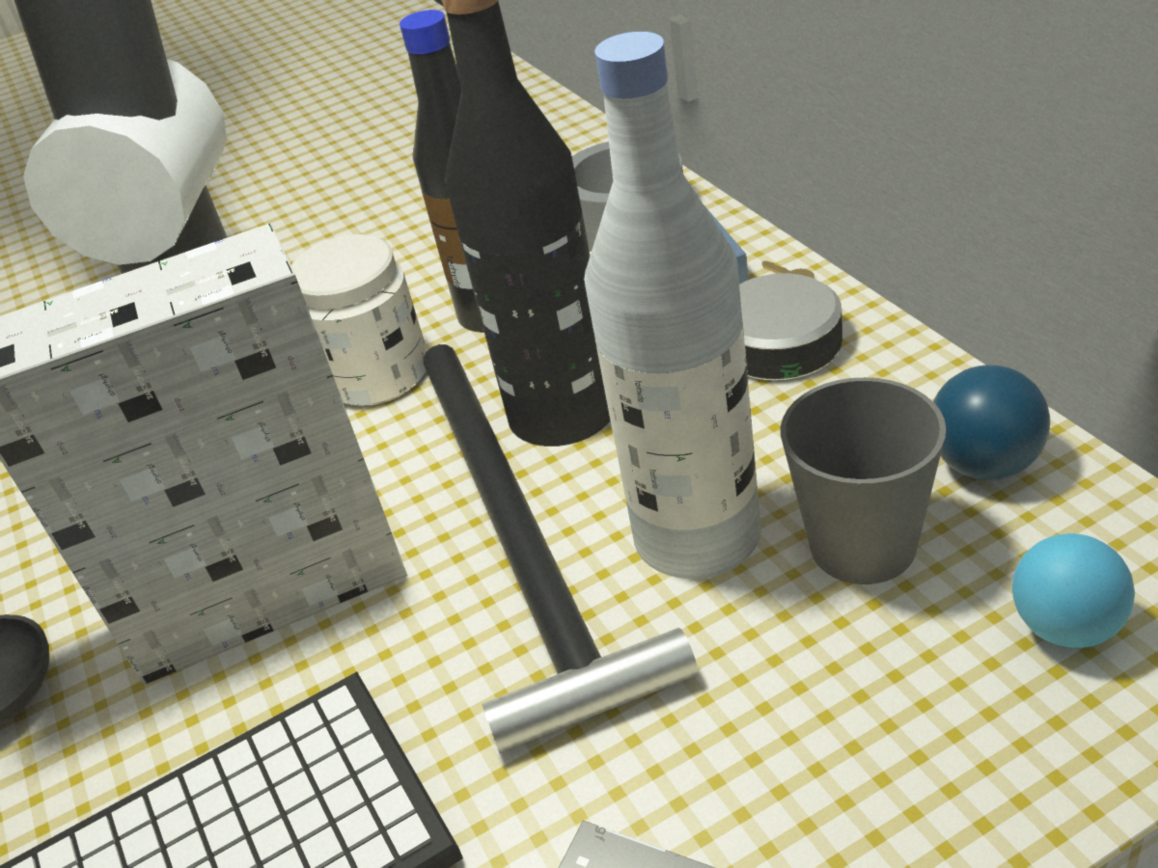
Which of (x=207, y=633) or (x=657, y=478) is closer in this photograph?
(x=657, y=478)

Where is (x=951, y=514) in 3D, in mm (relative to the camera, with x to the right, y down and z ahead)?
(214, 46, 689)

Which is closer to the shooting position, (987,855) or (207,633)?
(987,855)

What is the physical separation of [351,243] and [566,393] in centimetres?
19.9

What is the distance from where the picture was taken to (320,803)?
592mm

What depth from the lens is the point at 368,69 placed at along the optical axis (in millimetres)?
1328

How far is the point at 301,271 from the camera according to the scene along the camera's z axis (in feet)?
2.684

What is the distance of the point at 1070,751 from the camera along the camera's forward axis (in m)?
0.563

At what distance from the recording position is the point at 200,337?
22.86 inches

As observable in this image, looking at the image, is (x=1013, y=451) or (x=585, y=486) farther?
(x=585, y=486)

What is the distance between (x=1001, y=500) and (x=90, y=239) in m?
0.640

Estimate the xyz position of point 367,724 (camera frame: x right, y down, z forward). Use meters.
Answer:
(-0.110, 0.151, 0.621)

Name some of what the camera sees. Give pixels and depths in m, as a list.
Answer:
- cup [863, 447]: 0.676 m
- hammer [546, 592]: 0.659 m

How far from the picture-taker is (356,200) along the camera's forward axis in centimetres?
109.9

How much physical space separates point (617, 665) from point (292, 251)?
0.583 m

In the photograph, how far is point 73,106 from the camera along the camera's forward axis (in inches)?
31.79

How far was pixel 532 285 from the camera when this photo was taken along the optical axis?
27.89 inches

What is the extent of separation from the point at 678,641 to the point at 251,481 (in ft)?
0.794
